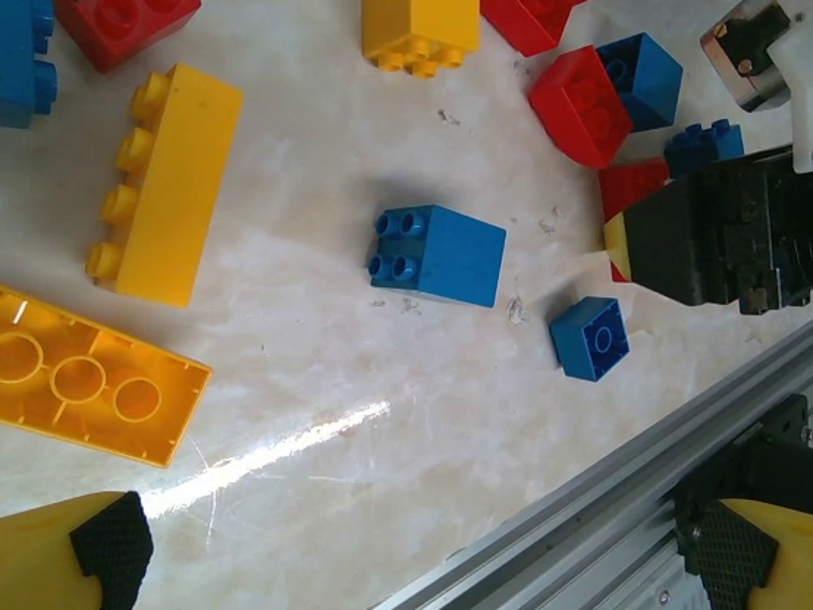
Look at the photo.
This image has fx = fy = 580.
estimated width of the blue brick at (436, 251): 3.1cm.
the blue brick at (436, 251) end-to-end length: 4.9cm.
